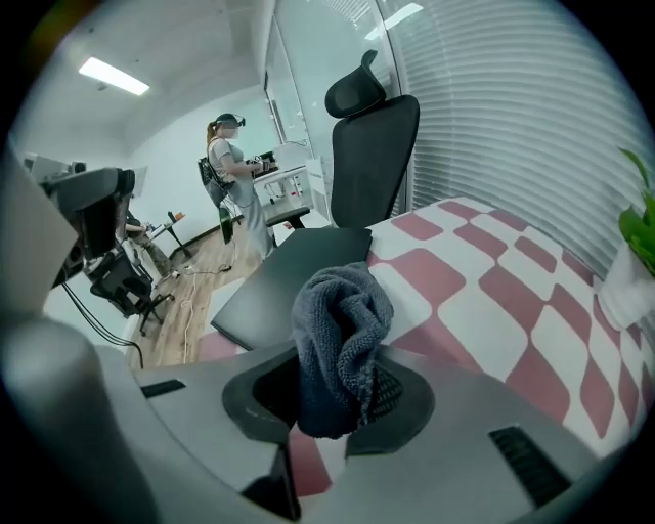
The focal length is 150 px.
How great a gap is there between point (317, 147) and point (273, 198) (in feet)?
5.610

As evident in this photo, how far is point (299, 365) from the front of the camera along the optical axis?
0.254 ft

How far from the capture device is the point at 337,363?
7.3 cm

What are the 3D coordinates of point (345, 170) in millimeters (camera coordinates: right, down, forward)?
(70, -393, 603)

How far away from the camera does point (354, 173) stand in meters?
0.547

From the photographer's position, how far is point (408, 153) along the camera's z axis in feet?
0.972

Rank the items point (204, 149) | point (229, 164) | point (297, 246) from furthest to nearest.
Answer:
point (204, 149)
point (229, 164)
point (297, 246)

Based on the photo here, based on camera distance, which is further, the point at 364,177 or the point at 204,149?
the point at 204,149

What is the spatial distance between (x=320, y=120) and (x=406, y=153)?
0.921m

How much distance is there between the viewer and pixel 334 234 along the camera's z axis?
24.6cm

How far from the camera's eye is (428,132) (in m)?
0.340

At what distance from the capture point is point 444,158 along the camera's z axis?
13.32 inches

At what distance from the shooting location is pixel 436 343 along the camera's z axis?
0.353 feet

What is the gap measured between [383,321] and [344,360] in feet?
0.102

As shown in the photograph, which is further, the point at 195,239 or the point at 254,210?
the point at 195,239

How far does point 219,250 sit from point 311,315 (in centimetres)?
271.8

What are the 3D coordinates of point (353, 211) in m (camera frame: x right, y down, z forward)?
(0.102, -0.212, 0.623)

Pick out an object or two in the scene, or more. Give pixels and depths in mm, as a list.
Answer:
- dark notebook (297, 271): 197 mm
- bunched cloth (339, 338): 78 mm
